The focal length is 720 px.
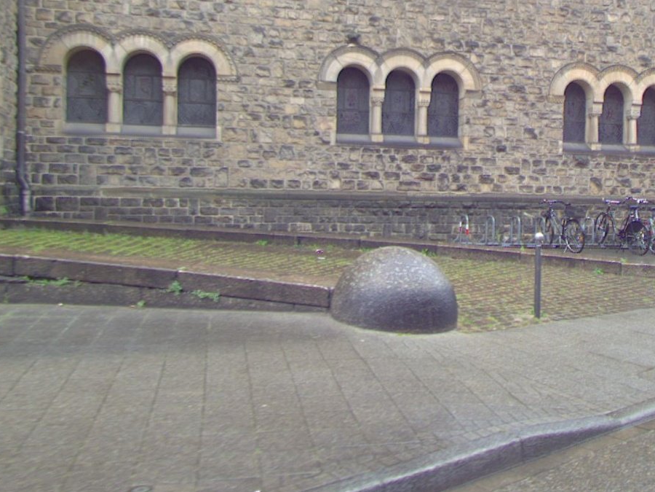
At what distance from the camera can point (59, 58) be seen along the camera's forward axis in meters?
14.5

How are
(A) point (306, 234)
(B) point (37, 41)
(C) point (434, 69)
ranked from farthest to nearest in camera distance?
(C) point (434, 69) → (B) point (37, 41) → (A) point (306, 234)

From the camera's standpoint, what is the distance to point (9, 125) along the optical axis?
13921 mm

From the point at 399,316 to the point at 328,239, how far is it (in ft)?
20.4

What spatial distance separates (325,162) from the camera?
1530 cm

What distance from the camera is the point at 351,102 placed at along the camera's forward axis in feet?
51.1

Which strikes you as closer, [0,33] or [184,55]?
[0,33]

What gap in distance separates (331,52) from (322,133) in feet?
5.37

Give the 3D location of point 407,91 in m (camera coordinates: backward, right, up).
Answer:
(-15.83, 1.78, 3.30)

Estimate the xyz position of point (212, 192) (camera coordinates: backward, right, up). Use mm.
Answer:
(-14921, -2256, 1048)

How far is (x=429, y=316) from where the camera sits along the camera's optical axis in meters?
6.78

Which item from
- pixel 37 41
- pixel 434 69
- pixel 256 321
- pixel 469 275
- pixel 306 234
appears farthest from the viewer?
pixel 434 69

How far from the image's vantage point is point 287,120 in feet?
49.4

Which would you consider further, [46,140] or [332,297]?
[46,140]

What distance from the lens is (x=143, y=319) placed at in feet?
23.5

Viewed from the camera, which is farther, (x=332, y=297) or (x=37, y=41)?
(x=37, y=41)

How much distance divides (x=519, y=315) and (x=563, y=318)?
0.53 meters

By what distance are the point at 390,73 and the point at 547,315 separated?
910 cm

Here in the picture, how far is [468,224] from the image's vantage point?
1499 cm

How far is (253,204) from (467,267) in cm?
538

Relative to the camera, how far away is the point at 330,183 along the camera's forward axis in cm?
1533

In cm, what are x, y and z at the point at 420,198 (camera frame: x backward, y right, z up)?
(-1551, 202, 99)

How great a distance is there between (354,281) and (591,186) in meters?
11.0
